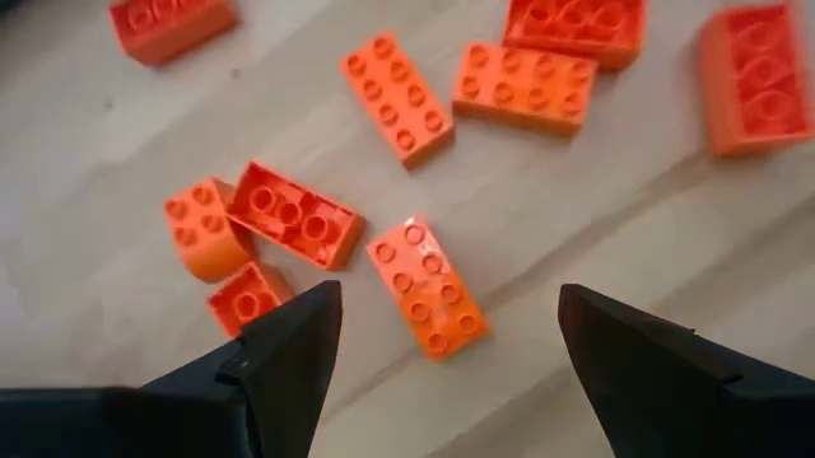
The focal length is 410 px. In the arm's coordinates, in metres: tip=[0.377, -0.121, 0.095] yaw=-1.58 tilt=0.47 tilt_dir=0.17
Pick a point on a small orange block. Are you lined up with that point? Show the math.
Small orange block: pixel (446, 318)
Where the gripper would land: (450, 293)
Error right in the picture ~ -0.002 m
Error up in the picture ~ -0.012 m
Picture right, in the arm's axes = (cos(yaw), sin(yaw)) = (cos(-1.58), sin(-1.58)) = (-0.009, -1.000)
Picture up, in the arm's axes = (-sin(yaw), cos(yaw)) = (1.000, -0.009)
Move = error right * picture right + error up * picture up = -0.002 * (-0.009, -1.000) + (-0.012) * (1.000, -0.009) = (-0.012, 0.002) m
Goal = tip + move = (0.377, -0.121) + (-0.012, 0.002) = (0.365, -0.119) m
Distance to move = sqrt((-0.012)**2 + 0.002**2) = 0.012 m
Lined up (within 0.02 m)? 0.012 < 0.02, so yes
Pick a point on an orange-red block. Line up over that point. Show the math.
Orange-red block: pixel (162, 27)
Where the gripper would land: (450, 293)
Error right in the picture ~ -0.159 m
Error up in the picture ~ 0.149 m
Picture right, in the arm's axes = (cos(yaw), sin(yaw)) = (cos(-1.58), sin(-1.58)) = (-0.009, -1.000)
Picture up, in the arm's axes = (-sin(yaw), cos(yaw)) = (1.000, -0.009)
Move = error right * picture right + error up * picture up = -0.159 * (-0.009, -1.000) + 0.149 * (1.000, -0.009) = (0.150, 0.158) m
Goal = tip + move = (0.377, -0.121) + (0.150, 0.158) = (0.527, 0.037) m
Distance to move = sqrt(0.150**2 + 0.158**2) = 0.218 m
Lined up before moving (within 0.02 m)? 0.218 >= 0.02, so no
